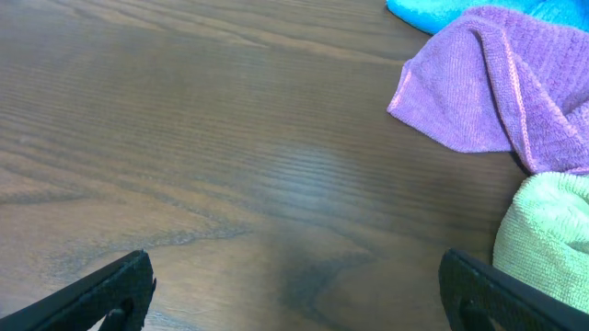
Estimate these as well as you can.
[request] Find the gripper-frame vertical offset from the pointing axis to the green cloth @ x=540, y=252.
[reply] down 42 millimetres
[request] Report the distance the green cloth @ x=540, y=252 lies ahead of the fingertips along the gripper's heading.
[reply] about 58 millimetres
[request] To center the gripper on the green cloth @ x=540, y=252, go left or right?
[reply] right
